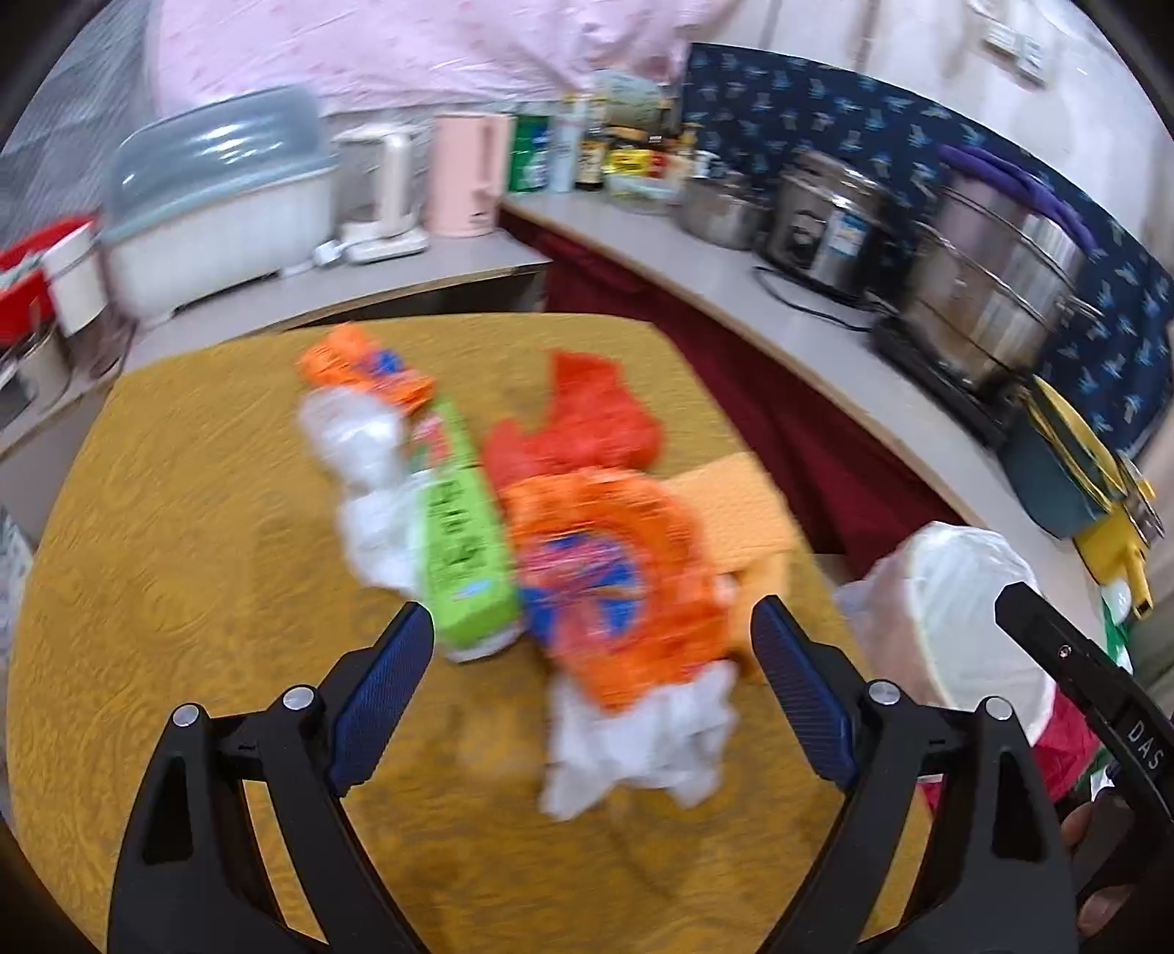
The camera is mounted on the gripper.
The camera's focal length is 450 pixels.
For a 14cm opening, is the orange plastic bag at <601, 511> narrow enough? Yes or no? Yes
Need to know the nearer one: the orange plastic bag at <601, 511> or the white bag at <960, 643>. orange plastic bag
